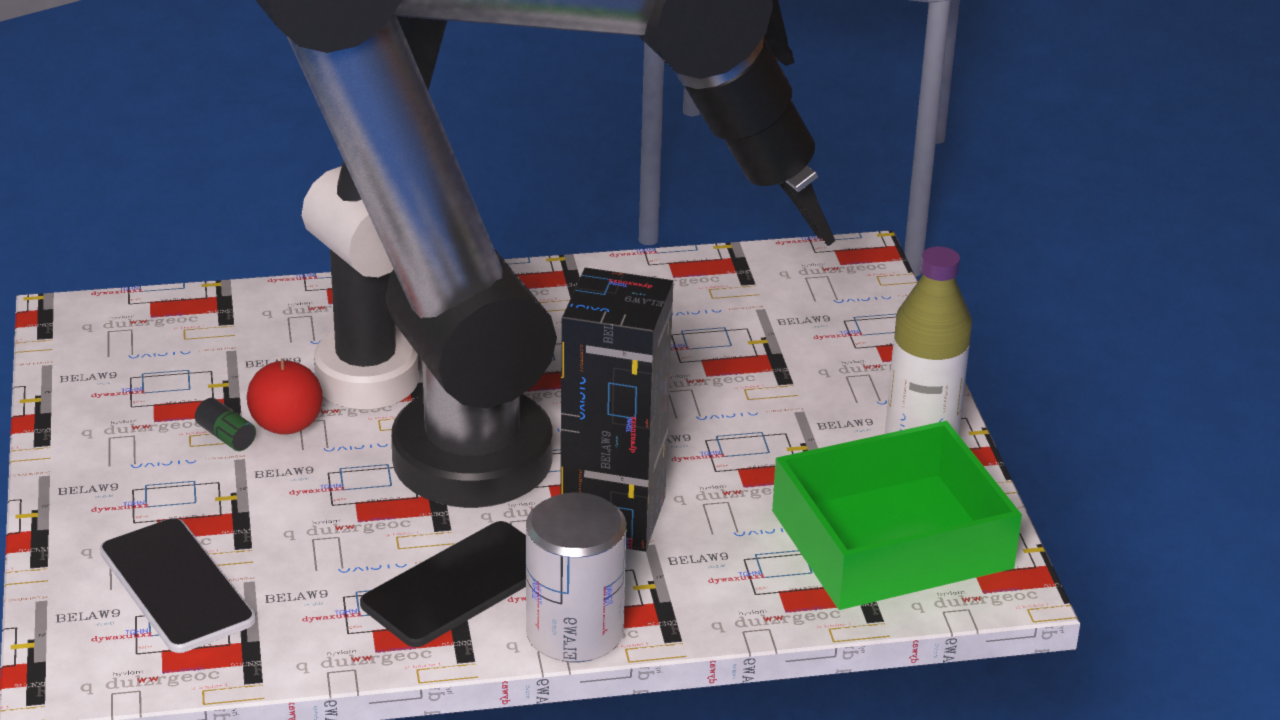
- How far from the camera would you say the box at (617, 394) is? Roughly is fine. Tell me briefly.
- 1.9 m, roughly.
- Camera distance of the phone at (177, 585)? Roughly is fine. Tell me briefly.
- 2.0 m from the camera.
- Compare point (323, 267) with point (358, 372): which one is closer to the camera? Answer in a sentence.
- I'd say point (358, 372).
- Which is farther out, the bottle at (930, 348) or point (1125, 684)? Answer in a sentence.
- That would be point (1125, 684).
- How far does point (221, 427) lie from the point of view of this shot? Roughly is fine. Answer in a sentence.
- That's 2.1 m.
